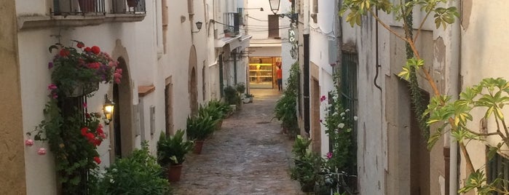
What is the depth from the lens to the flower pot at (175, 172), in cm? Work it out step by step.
Opposite edges: (175, 164), (175, 182)
Actual span parallel to the image plane ≈ 34.4 cm
Apparent span = 182 − 164 = 18 px
Focal length ≈ 740 px
Distance from the camera = focal length × actual span ÷ apparent span = 740 × 34.4 ÷ 18 = 1414.2 cm
